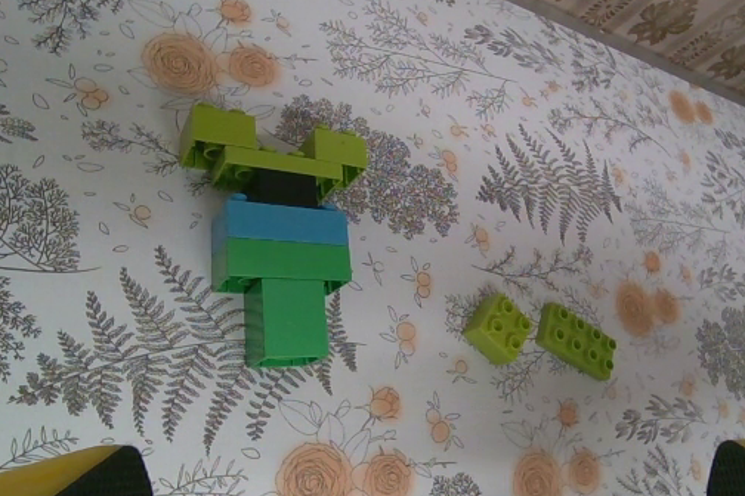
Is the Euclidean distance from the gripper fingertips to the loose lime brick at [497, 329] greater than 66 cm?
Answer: no
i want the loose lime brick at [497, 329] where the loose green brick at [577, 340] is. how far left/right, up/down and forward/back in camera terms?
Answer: right: 6.1 cm, down: 1.2 cm, forward: 4.1 cm
